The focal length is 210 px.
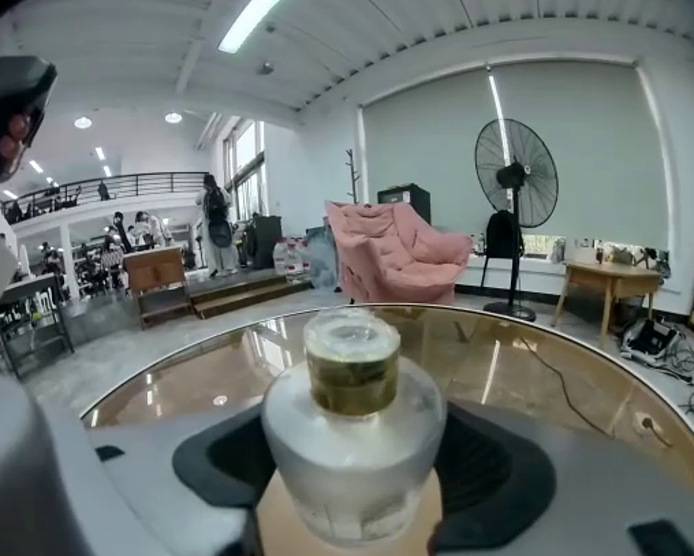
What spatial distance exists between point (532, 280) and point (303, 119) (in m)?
4.08

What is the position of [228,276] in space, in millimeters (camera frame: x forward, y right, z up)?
(2927, -1806, 40)

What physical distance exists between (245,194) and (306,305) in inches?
196.05

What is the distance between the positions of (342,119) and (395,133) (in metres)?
0.86

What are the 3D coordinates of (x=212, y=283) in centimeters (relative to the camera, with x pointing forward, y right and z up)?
(255.1, -183.9, -5.2)

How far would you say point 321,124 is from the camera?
9.619 ft

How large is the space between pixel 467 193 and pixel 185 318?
11.289ft

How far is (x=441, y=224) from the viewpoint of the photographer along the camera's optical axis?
2.33 meters

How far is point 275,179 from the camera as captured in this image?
3978 mm

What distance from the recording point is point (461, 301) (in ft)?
6.10

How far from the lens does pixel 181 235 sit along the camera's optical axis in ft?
23.38

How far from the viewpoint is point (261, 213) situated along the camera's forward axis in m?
4.98

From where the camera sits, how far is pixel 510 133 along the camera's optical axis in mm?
1130

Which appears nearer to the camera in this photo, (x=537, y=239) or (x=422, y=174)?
(x=537, y=239)

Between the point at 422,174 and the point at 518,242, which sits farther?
the point at 422,174

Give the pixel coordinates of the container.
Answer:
(351, 444)

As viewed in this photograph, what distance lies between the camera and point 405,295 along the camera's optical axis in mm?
854

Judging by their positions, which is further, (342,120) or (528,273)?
(342,120)
